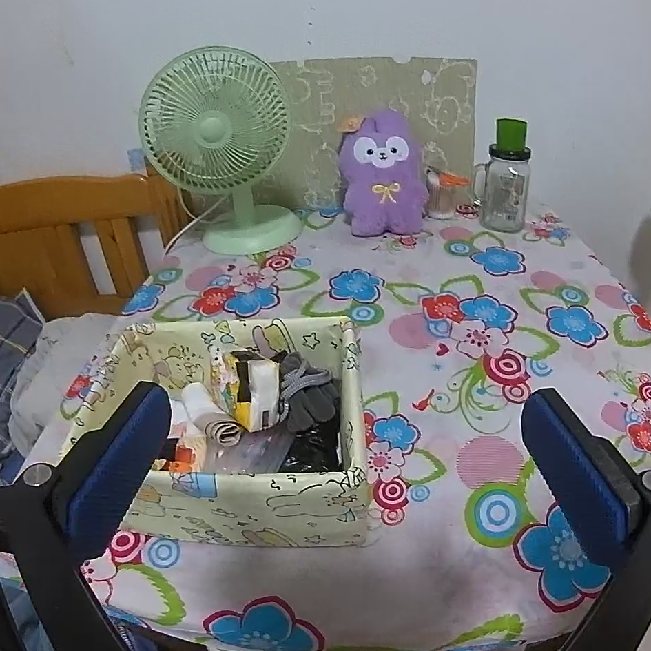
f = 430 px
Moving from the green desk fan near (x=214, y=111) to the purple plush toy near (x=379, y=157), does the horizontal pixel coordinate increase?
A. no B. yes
B
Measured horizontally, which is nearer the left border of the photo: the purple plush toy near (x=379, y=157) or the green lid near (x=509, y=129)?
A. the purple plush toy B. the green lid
A
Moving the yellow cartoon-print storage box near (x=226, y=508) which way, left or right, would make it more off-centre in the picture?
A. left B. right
A
